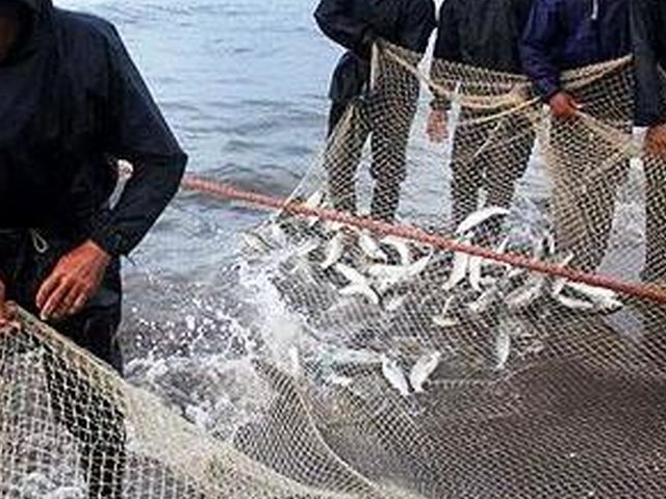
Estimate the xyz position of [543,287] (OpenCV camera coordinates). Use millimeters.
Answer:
(1344, 245, 8085)

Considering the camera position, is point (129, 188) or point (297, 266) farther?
point (297, 266)

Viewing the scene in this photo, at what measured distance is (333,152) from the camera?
918 centimetres

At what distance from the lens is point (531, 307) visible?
8.04m

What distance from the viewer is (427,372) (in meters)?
7.37

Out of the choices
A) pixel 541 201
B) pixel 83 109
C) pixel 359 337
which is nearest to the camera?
pixel 83 109

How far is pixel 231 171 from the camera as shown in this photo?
43.0 ft

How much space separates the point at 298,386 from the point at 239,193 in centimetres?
228

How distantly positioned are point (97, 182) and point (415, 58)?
15.3 feet

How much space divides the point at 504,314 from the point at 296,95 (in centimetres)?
920

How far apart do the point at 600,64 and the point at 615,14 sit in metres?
0.32

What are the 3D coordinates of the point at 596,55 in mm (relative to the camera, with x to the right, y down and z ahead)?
(1665, -1224, 8087)

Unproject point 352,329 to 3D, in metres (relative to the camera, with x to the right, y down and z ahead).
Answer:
(0.12, 0.50, 7.87)

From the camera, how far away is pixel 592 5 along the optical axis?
7.94 meters

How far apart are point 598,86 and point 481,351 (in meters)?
1.85

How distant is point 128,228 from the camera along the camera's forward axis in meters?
4.43

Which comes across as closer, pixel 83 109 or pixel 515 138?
pixel 83 109

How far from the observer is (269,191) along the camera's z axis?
498 inches

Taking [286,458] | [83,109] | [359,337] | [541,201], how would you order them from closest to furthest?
1. [83,109]
2. [286,458]
3. [359,337]
4. [541,201]

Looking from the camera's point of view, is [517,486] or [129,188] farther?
[517,486]

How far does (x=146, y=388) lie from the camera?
7.63 meters

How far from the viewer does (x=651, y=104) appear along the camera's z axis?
24.9 ft

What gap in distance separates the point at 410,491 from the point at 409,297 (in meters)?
2.38
